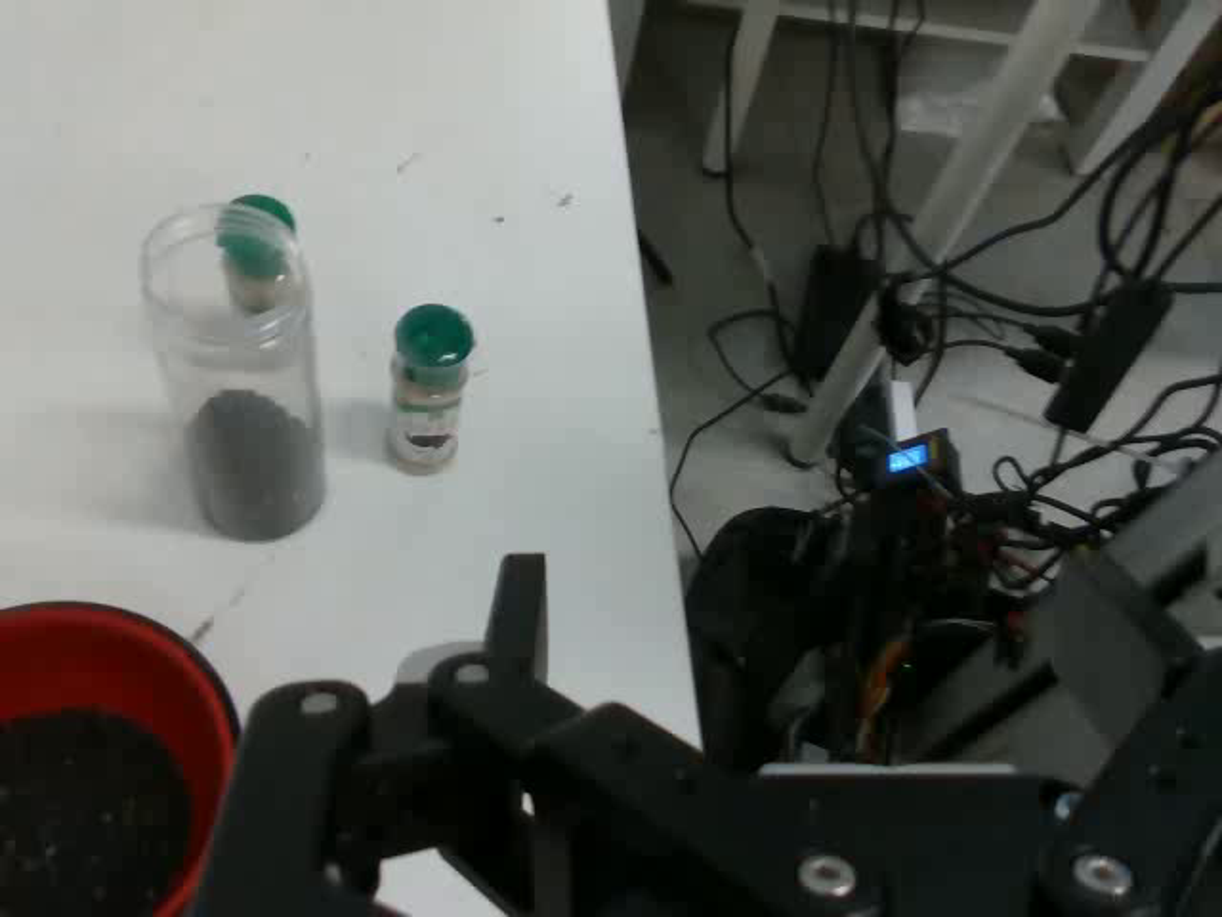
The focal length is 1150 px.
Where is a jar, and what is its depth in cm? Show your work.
Position in the image: (222, 266)
Endpoints: (168, 390), (314, 353)
Size in the image = √((314 − 168)² + (390 − 353)²) = 151 px
Physical size ≈ 5.9 cm
Distance from the camera = focal length × physical size ÷ size in the image = 1150 × 5.9 ÷ 151 = 44.9 cm
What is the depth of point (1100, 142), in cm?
157.4
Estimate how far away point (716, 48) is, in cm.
171.4
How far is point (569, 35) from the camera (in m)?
0.805
